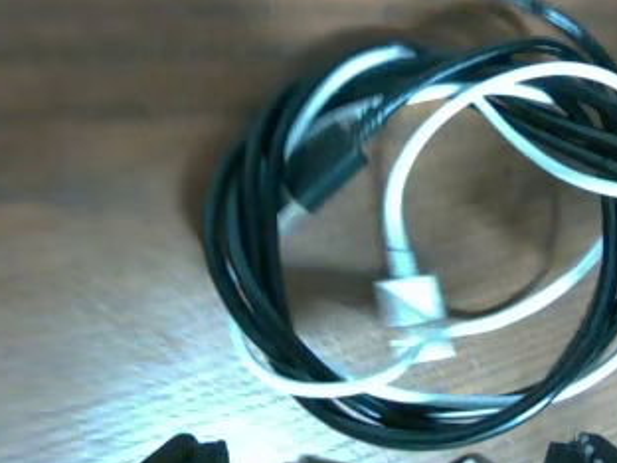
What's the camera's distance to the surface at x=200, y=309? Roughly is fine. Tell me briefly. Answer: The camera depth at the surface at x=200, y=309 is 18 cm.
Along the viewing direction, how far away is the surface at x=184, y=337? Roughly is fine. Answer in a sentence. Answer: The surface at x=184, y=337 has a depth from the camera of 18 cm.
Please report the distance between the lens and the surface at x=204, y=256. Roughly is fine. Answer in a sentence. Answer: The camera is separated from the surface at x=204, y=256 by 18 cm.
